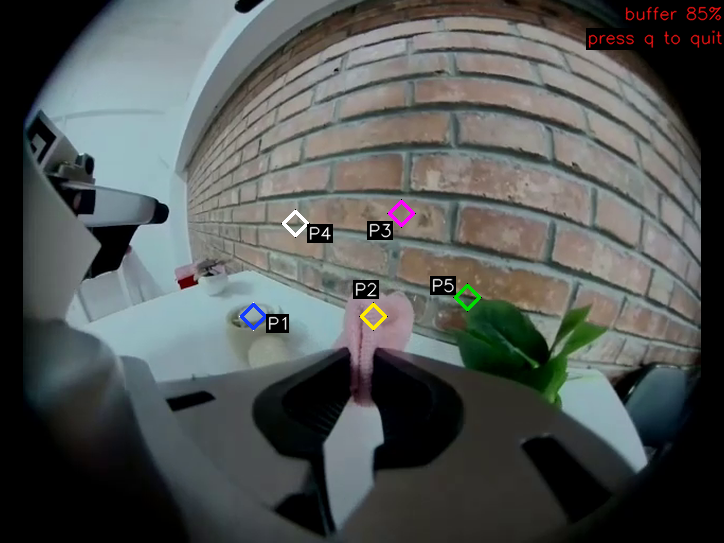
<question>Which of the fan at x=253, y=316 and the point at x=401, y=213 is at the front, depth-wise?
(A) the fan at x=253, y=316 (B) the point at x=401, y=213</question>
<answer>A</answer>
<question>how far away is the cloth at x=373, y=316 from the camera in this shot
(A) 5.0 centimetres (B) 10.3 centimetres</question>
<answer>B</answer>
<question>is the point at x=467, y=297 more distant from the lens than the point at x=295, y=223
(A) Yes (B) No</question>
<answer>B</answer>
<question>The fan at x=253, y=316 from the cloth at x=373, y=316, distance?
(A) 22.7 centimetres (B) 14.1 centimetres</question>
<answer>B</answer>
